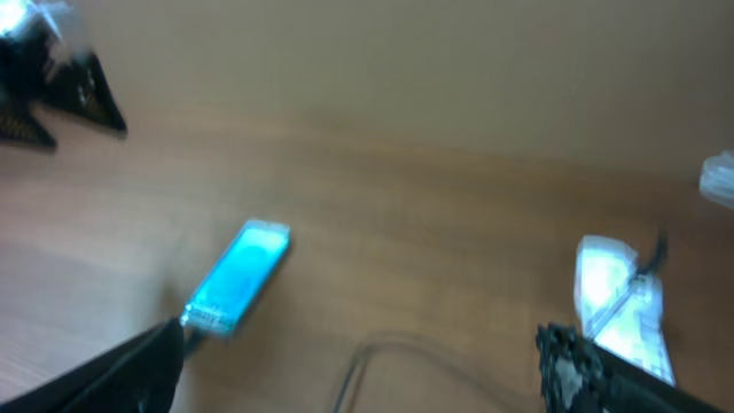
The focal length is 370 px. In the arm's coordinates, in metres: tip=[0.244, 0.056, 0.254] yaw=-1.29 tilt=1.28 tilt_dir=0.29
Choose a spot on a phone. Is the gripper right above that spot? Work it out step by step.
Phone: at (227, 291)
Spot straight below the gripper: below the picture
Error right in the picture ~ -0.158 m
Error up in the picture ~ 0.200 m
Picture right, in the arm's axes = (cos(yaw), sin(yaw)) = (cos(-1.29), sin(-1.29)) = (0.277, -0.961)
Picture up, in the arm's axes = (-sin(yaw), cos(yaw)) = (0.961, 0.277)
Move = error right * picture right + error up * picture up = -0.158 * (0.277, -0.961) + 0.200 * (0.961, 0.277) = (0.148, 0.207) m
Goal = tip + move = (0.244, 0.056) + (0.148, 0.207) = (0.392, 0.263) m
Distance to move = sqrt(0.148**2 + 0.207**2) = 0.254 m
Lined up (within 0.02 m)? 0.254 >= 0.02, so no
